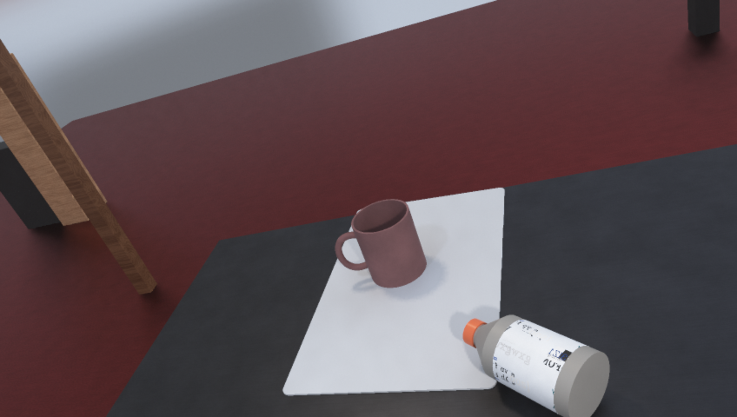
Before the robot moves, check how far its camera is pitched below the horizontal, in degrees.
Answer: 29
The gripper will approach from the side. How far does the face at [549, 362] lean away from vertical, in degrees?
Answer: 65
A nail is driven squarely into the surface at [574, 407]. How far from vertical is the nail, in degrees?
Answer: 90
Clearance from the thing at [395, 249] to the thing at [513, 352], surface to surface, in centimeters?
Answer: 16.9
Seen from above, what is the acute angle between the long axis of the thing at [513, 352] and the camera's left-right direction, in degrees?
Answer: 49
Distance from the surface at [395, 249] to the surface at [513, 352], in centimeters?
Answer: 25.3
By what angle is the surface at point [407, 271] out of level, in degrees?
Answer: 90
